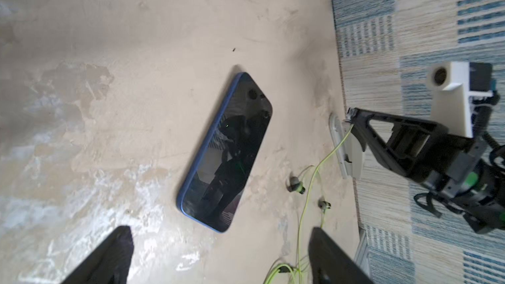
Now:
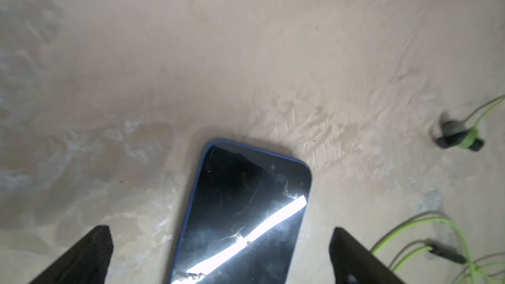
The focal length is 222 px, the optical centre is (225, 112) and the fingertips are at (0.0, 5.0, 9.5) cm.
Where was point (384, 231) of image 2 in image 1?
[265, 241]
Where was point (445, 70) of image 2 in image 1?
[293, 149]
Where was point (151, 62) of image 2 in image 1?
[163, 124]
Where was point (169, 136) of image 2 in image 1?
[165, 177]
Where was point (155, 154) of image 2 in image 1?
[154, 190]
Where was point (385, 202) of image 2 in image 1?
[265, 223]
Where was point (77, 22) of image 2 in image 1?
[121, 88]
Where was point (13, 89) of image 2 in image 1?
[62, 131]
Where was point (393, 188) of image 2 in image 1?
[269, 214]
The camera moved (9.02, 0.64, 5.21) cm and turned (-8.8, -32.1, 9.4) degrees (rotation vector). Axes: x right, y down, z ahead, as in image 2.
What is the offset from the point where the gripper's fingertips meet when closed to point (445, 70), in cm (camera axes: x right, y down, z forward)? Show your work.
Same point in image 1: (293, 149)
Lens distortion: small
Without the rotation = (293, 149) rotated by (8.8, 32.1, -9.4) degrees = (484, 92)
Shift in x = 484 - 445 = 39 px
Pixels from centre = 484 - 225 = 259 px
Depth = (focal length * move right - pixels from centre * move ahead) / shift = (222 * 9.02 - 259 * 5.21) / 39 = (2002.44 - 1349.39) / 39 = 653.05 / 39 = 16.7 cm
Right of the camera ≈ 16.7 cm
Down from the camera ≈ -3.0 cm
From the fingertips = (right, down, depth) - fingertips = (16.7, -3.0, 16.7) - (0.0, 5.0, 9.5) = (16.7, -8.0, 7.2) cm
If I closed now, would that point be between the fingertips? no
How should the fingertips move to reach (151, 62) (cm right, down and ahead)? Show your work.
Same point in image 1: (163, 124)
Lens distortion: small
Without the rotation = (163, 124) rotated by (8.8, 32.1, -9.4) degrees = (290, 89)
Shift in x = 290 - 151 = 139 px
Pixels from centre = 290 - 225 = 65 px
Depth = (focal length * move right - pixels from centre * move ahead) / shift = (222 * 9.02 - 65 * 5.21) / 139 = (2002.44 - 338.65) / 139 = 1663.79 / 139 = 12.0 cm
Right of the camera ≈ -3.9 cm
Down from the camera ≈ -2.5 cm
From the fingertips = (right, down, depth) - fingertips = (-3.9, -2.5, 12.0) - (0.0, 5.0, 9.5) = (-3.9, -7.5, 2.5) cm
If I closed now, would that point be between the fingertips? no
